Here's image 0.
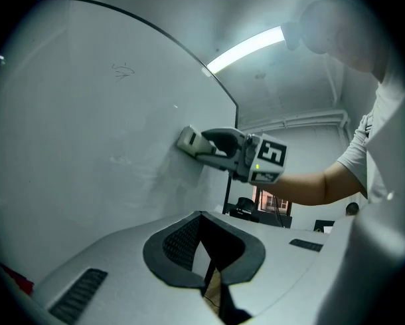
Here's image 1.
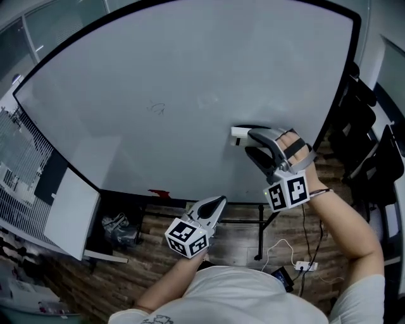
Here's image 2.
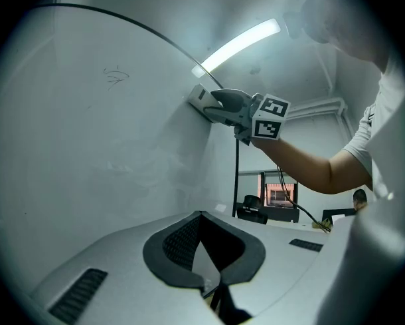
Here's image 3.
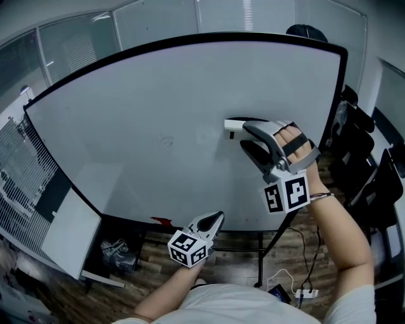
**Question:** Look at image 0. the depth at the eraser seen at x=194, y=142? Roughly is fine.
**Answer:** 9 inches

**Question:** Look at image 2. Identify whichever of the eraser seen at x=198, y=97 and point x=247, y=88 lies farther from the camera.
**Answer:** point x=247, y=88

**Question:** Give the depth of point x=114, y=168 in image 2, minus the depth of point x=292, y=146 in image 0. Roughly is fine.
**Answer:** -64 inches

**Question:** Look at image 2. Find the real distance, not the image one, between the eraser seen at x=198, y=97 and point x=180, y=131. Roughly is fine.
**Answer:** 4 inches

